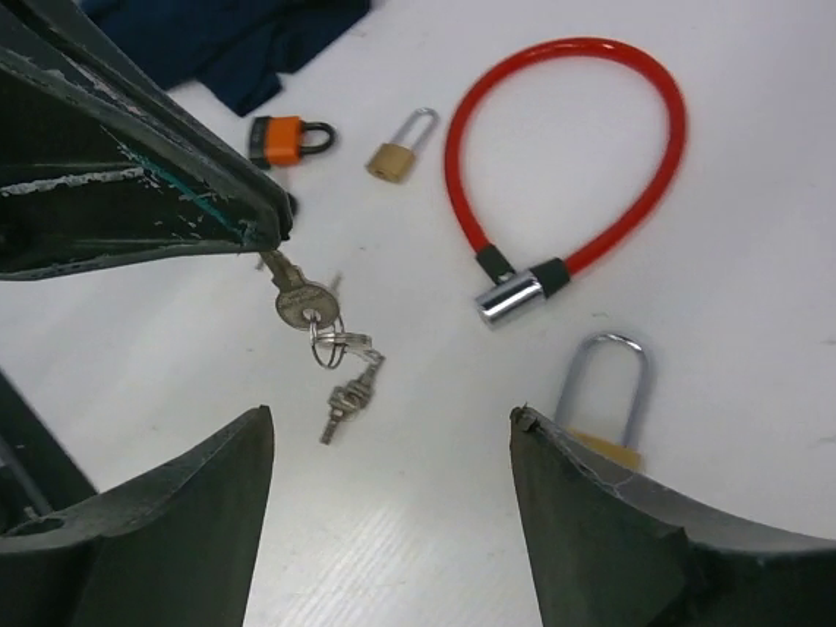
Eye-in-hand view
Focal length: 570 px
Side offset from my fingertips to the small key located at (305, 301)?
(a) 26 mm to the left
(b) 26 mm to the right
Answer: (a) 26 mm to the left
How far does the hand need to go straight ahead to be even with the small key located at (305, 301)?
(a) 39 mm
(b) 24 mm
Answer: (a) 39 mm
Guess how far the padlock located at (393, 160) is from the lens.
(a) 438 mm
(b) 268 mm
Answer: (a) 438 mm
